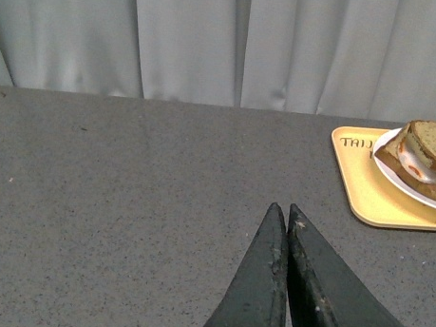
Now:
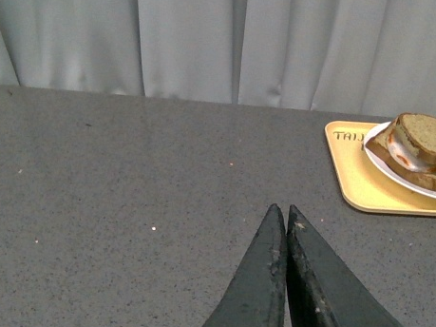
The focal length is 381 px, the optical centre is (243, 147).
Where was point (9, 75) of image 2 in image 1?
[3, 75]
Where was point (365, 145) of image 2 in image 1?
[374, 154]
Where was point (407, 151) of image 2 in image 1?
[419, 162]
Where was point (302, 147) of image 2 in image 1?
[308, 155]
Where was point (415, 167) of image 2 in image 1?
[428, 179]
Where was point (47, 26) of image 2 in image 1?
[42, 25]
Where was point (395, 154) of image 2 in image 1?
[407, 164]
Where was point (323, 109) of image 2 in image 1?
[329, 114]
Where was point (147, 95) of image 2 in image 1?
[146, 97]
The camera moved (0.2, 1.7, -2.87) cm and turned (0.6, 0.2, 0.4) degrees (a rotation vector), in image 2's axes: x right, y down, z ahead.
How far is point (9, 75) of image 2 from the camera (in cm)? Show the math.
Same point in image 1: (3, 75)
Lens distortion: small
Without the rotation = (3, 75) rotated by (-0.6, -0.2, -0.4) degrees = (1, 81)
Disparity in x = 1 - 9 = -8 px, too small to triangulate
Estimated depth ≈ 74.6 cm
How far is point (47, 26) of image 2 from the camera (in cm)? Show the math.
Same point in image 1: (42, 25)
Lens distortion: small
Without the rotation = (42, 25) rotated by (-0.6, -0.2, -0.4) degrees = (40, 31)
Disparity in x = 40 - 47 = -7 px, too small to triangulate
Estimated depth ≈ 69.4 cm
